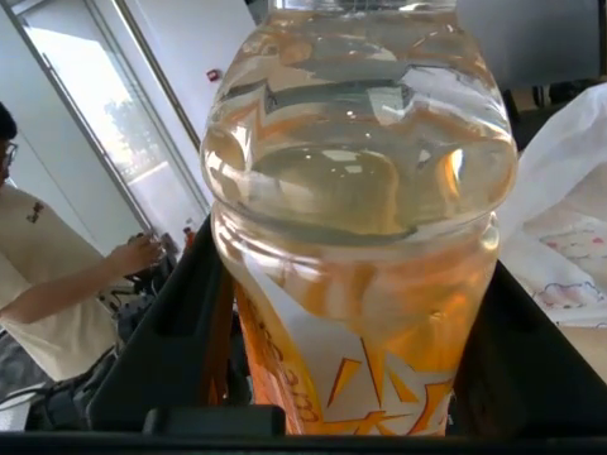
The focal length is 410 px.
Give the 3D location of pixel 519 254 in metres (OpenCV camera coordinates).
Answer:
(0.267, 0.034, 0.517)

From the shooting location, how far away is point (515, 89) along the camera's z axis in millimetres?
832

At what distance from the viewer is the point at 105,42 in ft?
11.42

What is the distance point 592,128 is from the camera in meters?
0.54

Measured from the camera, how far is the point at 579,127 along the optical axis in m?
0.54

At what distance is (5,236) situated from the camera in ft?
3.05

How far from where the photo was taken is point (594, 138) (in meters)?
0.54

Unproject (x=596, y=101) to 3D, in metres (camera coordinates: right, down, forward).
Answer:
(0.367, -0.158, 0.521)

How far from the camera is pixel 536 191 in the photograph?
1.808 ft

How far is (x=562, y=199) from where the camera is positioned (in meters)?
0.56

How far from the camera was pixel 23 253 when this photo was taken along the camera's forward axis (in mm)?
953
